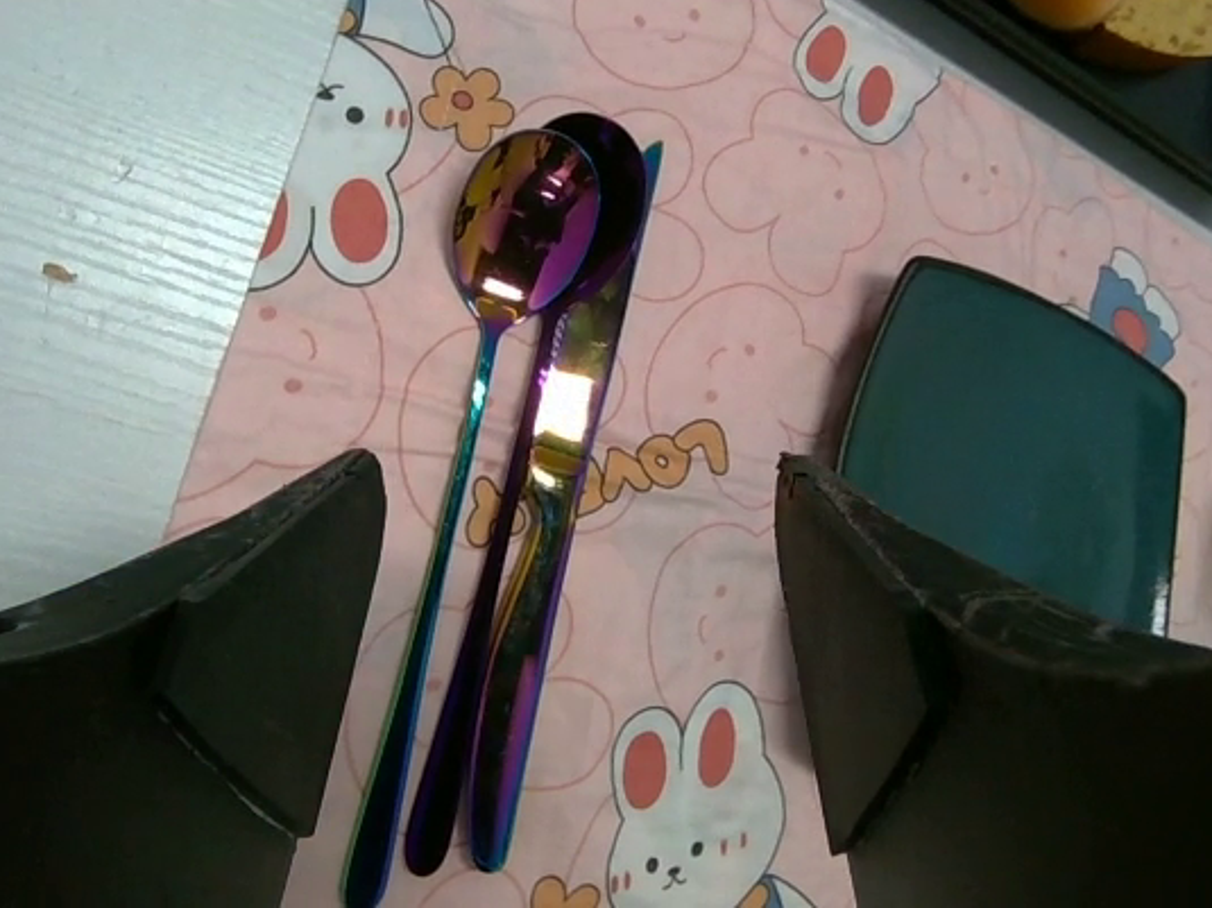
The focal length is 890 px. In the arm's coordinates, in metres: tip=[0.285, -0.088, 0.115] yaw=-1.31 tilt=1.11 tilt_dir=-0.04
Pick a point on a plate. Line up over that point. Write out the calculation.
Plate: at (1011, 431)
Spot straight below the gripper: (398, 484)
Gap right in the image ≈ 0.222 m
Gap up in the image ≈ 0.021 m
Image right, in the arm's axes = (cos(yaw), sin(yaw)) = (cos(-1.31), sin(-1.31)) = (0.258, -0.966)
Image up, in the arm's axes = (-sin(yaw), cos(yaw)) = (0.966, 0.258)
Move = gap right × image right + gap up × image up = 0.222 × (0.258, -0.966) + 0.021 × (0.966, 0.258) = (0.078, -0.209) m
Goal = tip + move = (0.285, -0.088) + (0.078, -0.209) = (0.363, -0.297) m
Distance to move = √(0.078² + (-0.209)²) = 0.223 m
Lined up to begin with (within 0.02 m)? 0.223 ≥ 0.02, so no
